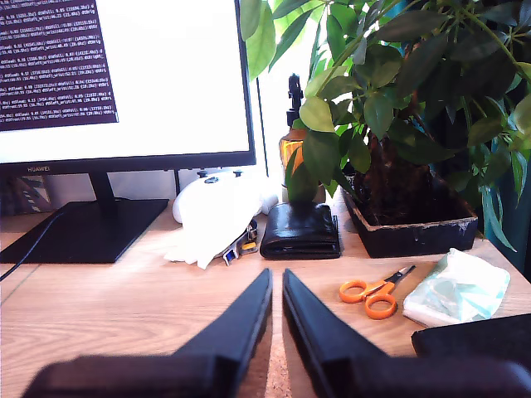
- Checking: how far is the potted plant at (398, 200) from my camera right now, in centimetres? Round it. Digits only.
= 48
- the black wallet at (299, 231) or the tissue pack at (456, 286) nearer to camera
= tissue pack
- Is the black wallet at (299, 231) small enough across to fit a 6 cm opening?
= nope
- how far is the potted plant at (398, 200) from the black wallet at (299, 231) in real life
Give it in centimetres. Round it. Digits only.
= 14
